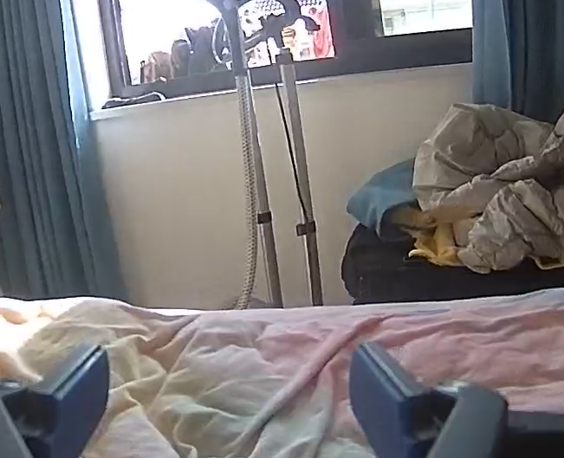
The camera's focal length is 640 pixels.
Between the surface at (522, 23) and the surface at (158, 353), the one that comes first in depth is the surface at (158, 353).
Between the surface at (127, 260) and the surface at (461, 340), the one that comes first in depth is the surface at (461, 340).
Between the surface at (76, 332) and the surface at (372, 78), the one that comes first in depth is the surface at (76, 332).
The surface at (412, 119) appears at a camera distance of 1.78m.
